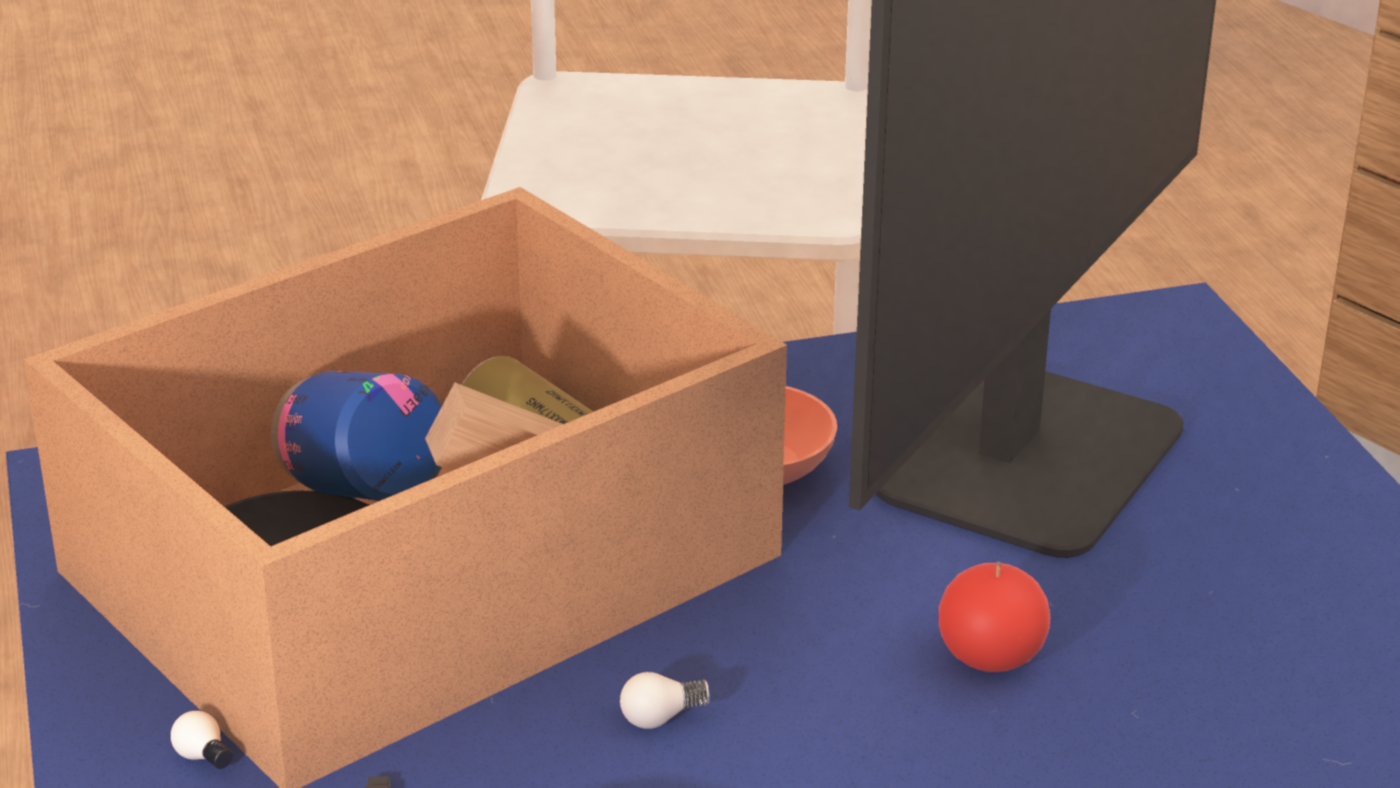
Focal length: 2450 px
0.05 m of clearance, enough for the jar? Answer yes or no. no
